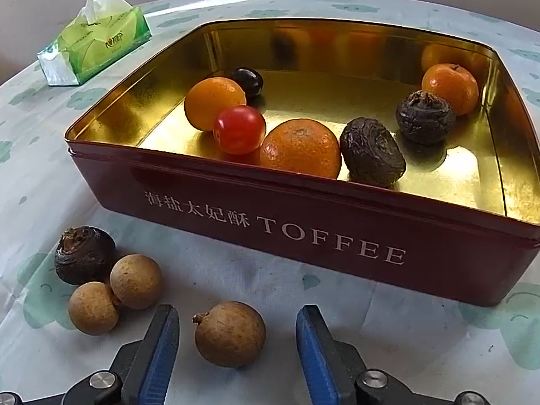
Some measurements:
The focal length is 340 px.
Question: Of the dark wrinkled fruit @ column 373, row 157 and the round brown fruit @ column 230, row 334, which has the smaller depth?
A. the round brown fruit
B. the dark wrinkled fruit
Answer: A

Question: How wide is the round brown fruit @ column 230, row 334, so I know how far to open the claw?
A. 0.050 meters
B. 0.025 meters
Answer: B

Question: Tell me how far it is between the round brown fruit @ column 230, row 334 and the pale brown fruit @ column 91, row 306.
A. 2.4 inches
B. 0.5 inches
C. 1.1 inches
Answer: A

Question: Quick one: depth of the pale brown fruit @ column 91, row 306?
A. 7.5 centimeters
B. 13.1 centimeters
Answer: B

